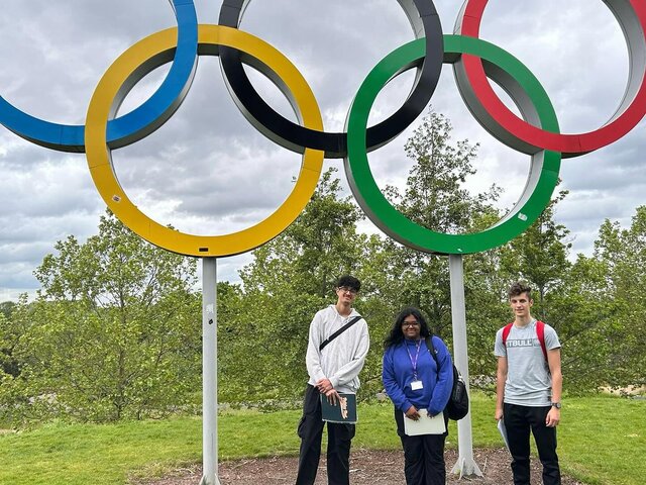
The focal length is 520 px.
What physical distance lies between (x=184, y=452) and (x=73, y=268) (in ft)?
26.8

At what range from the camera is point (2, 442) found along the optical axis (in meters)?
7.34

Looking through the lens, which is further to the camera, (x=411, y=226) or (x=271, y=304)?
(x=271, y=304)

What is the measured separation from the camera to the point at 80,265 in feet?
41.4

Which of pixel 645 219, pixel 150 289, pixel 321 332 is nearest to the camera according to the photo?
pixel 321 332

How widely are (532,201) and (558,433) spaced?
142 inches

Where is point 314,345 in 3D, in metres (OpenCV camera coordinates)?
(-0.07, 0.84, 4.27)

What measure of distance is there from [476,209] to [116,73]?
21.2 ft

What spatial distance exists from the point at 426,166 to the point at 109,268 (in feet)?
26.2

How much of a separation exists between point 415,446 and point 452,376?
0.59 meters

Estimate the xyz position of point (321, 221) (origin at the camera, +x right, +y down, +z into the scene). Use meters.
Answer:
(-0.03, -0.36, 9.16)

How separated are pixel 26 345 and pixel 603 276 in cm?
1366

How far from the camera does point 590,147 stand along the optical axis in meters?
5.78

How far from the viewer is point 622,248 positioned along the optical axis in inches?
698

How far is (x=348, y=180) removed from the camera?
18.3 feet

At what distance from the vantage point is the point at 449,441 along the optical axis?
6699 mm

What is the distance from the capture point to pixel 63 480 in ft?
17.5

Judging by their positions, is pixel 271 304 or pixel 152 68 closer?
pixel 152 68

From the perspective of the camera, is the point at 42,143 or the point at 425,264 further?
the point at 425,264

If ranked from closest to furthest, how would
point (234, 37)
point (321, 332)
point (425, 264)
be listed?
point (321, 332), point (234, 37), point (425, 264)

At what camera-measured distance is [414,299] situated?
9094mm

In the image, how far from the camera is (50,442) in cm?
709

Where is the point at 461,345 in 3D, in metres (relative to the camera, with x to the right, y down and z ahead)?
(1.43, 1.06, 5.40)
